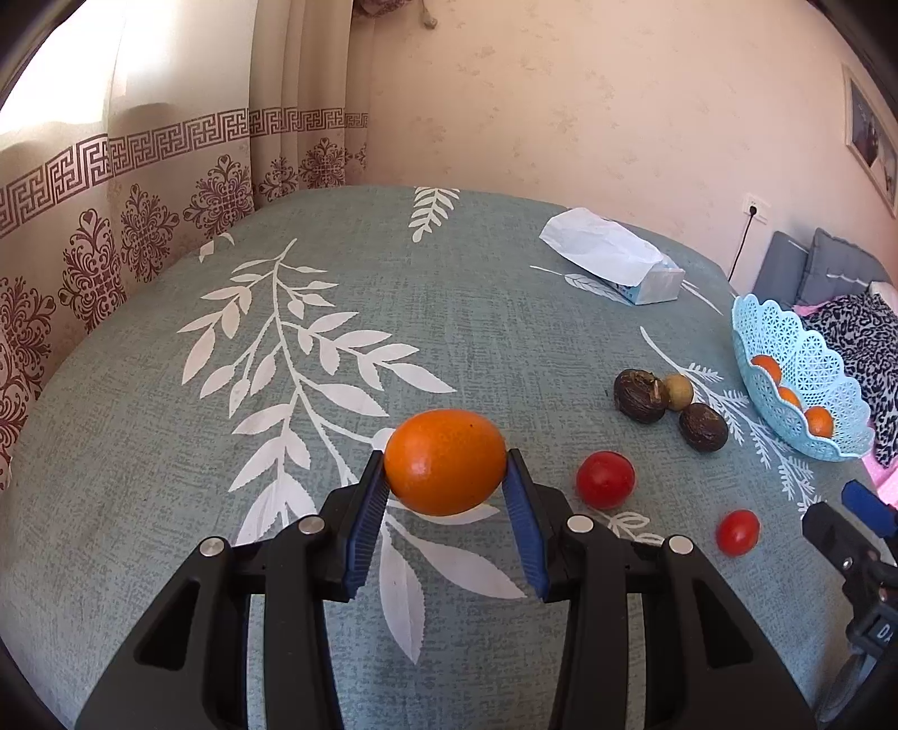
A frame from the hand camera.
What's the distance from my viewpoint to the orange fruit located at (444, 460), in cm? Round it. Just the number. 10
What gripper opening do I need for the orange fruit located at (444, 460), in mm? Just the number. 38
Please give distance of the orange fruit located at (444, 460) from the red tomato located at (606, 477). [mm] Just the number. 90
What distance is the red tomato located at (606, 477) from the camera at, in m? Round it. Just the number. 0.14
